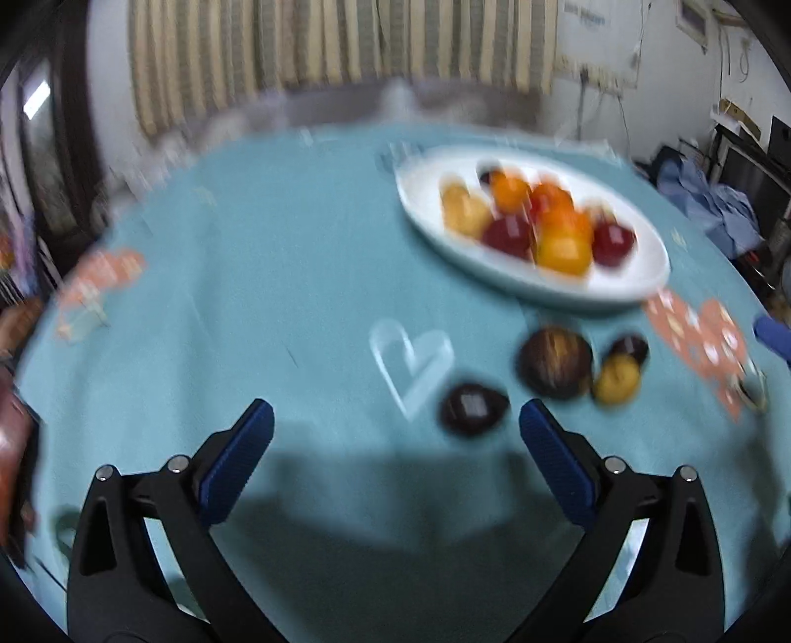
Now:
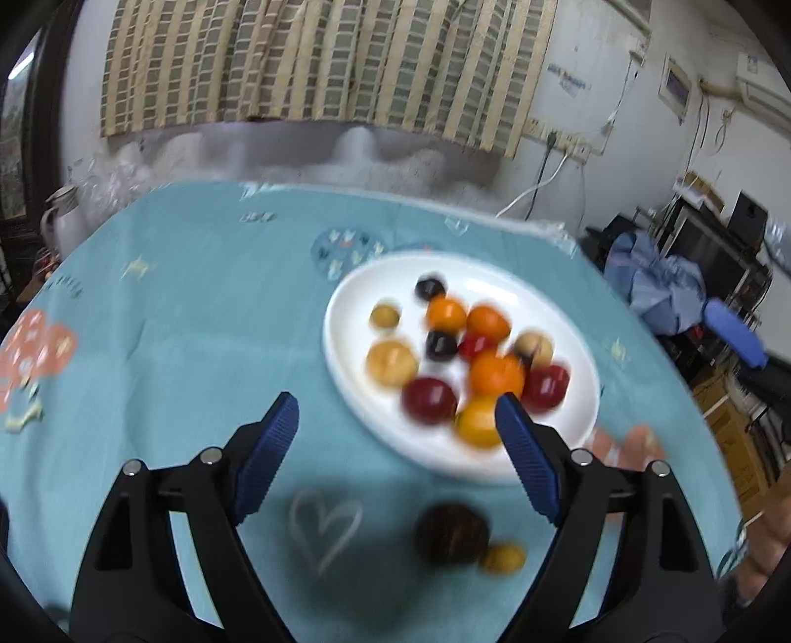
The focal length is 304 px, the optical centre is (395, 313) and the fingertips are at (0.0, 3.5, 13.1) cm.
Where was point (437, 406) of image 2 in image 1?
[517, 238]
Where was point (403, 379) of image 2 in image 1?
[480, 225]
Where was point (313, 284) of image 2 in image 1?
[380, 179]
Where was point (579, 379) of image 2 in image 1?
[645, 241]
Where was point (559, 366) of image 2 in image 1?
[624, 227]
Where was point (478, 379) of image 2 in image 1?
[550, 222]
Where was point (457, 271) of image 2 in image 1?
[514, 163]
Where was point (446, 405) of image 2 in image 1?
[525, 240]
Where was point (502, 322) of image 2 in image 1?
[562, 189]
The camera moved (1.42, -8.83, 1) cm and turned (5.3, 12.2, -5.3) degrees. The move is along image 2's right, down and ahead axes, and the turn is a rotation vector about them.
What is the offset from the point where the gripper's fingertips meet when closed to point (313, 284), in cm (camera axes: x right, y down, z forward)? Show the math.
Same point in image 1: (380, 179)
Lens distortion: too large to triangulate
Estimated depth ≈ 30.2 cm
Right of the camera ≈ -8.4 cm
Down from the camera ≈ -3.0 cm
From the fingertips = (right, down, depth) − fingertips = (-8.4, -3.0, 30.2) − (0.0, 3.5, 13.1) = (-8.4, -6.5, 17.1) cm
Between the fingers? no
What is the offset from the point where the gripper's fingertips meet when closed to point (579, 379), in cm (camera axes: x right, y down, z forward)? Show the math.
Same point in image 1: (645, 241)
Lens distortion: too large to triangulate
Estimated depth ≈ 24.8 cm
Right of the camera ≈ 17.7 cm
Down from the camera ≈ 6.3 cm
From the fingertips = (right, down, depth) − fingertips = (17.7, 6.3, 24.8) − (0.0, 3.5, 13.1) = (17.7, 2.8, 11.7) cm
Between the fingers? no
